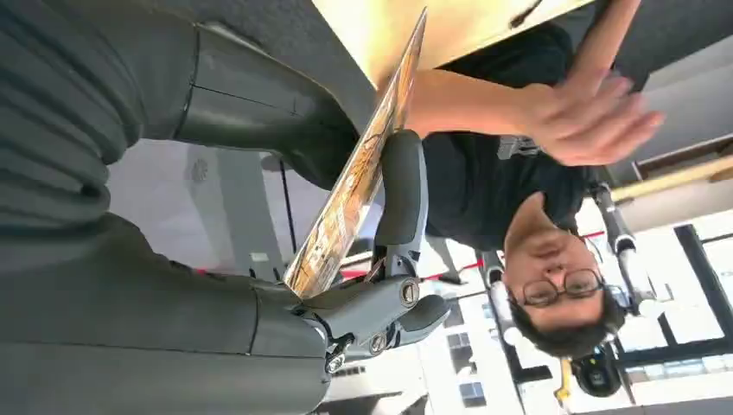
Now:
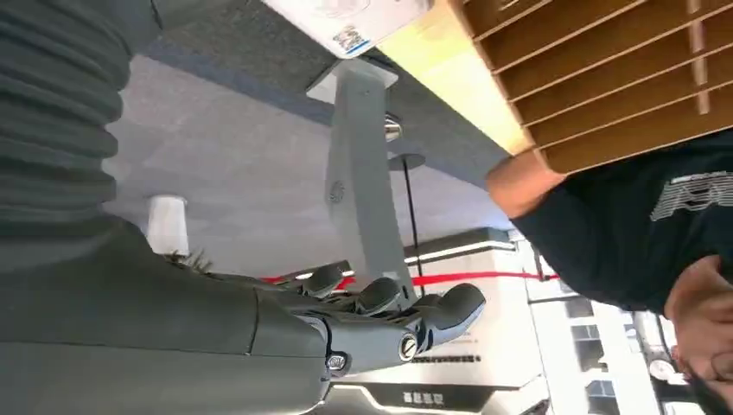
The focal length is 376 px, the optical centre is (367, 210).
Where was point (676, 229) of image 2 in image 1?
[513, 168]
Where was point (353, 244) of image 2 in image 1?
[219, 228]
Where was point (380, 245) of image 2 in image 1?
[250, 226]
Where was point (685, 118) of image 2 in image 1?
out of view
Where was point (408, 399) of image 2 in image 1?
out of view
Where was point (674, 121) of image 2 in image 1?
out of view
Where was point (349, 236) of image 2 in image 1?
[214, 217]
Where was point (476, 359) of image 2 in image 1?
[361, 370]
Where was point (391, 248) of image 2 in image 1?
[262, 230]
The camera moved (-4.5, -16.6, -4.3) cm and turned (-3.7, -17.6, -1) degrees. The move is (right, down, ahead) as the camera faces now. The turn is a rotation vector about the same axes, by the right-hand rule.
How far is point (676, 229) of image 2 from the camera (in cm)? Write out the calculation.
Match in image 1: (513, 168)
Lens distortion: small
Corrected for the turn = (513, 168) rotated by (3.7, 17.6, 1) degrees = (673, 136)
Parallax in y = 136 - 229 = -93 px
Pixels from centre = 136 - 210 = -74 px
Depth = (focal length × move down - pixels from centre × move ahead) / parallax = (376 × (-16.6) - (-74) × (-4.3)) / (-93) = (-6241.6 - 318.2) / (-93) = -6559.8 / (-93) = 70.5 cm
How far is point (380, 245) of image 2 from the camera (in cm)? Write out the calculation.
Match in image 1: (250, 226)
Lens distortion: small
Corrected for the turn = (250, 226) rotated by (3.7, 17.6, 1) degrees = (369, 200)
Parallax in y = 200 - 245 = -45 px
Pixels from centre = 200 - 210 = -10 px
Depth = (focal length × move down - pixels from centre × move ahead) / parallax = (376 × (-16.6) - (-10) × (-4.3)) / (-45) = (-6241.6 - 43) / (-45) = -6284.6 / (-45) = 139.7 cm
